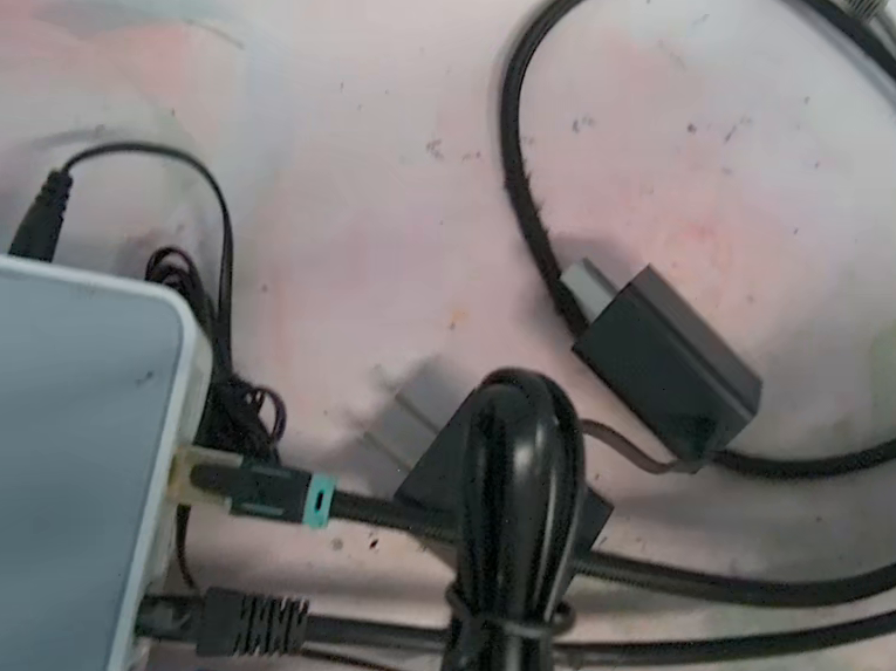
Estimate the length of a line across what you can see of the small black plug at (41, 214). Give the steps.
Physical size: about 2.0 cm
Edges: (30, 258), (52, 172)
Size in the image = sqrt((52 - 30)^2 + (258 - 172)^2) = 89 px
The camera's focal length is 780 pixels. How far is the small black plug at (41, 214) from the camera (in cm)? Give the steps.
Distance = focal length * physical size / size in the image = 780 * 2.0 / 89 = 17.5 cm
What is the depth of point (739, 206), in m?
0.294
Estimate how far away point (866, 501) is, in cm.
27.2
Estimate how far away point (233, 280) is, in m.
0.216
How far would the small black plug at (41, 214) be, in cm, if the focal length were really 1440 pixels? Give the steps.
Distance = focal length * physical size / size in the image = 1440 * 2.0 / 89 = 32.4 cm
